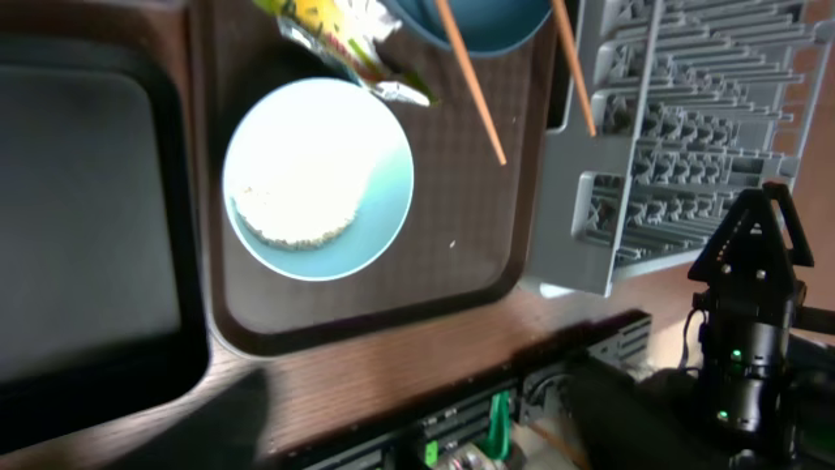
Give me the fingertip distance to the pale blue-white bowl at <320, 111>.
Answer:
22.6 centimetres
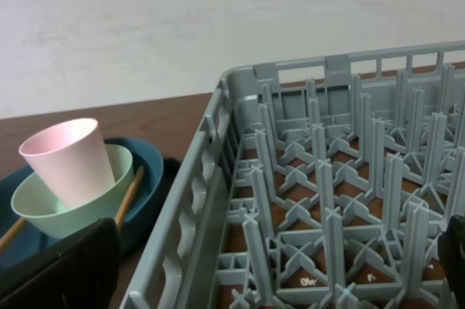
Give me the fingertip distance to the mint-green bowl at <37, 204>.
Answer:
34.9 centimetres
